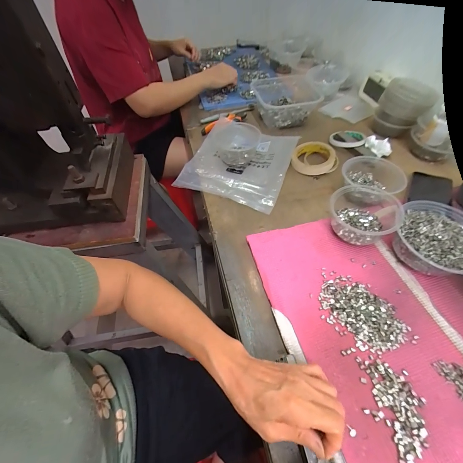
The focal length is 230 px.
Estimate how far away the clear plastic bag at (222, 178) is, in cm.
57.3
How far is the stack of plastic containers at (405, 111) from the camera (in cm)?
61.1
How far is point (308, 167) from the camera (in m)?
0.554
